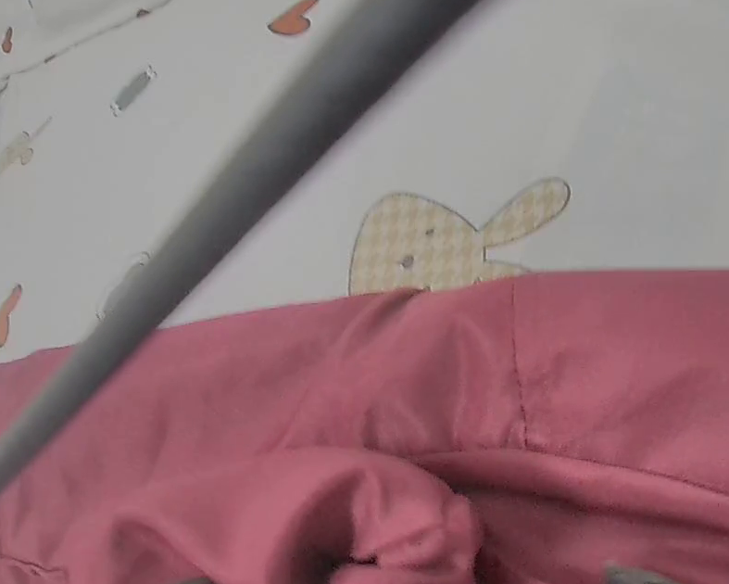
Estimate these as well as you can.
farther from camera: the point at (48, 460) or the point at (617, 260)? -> The point at (48, 460)
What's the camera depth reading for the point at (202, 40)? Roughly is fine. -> 0.32 metres
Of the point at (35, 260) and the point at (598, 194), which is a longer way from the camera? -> The point at (35, 260)
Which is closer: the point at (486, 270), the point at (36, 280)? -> The point at (486, 270)
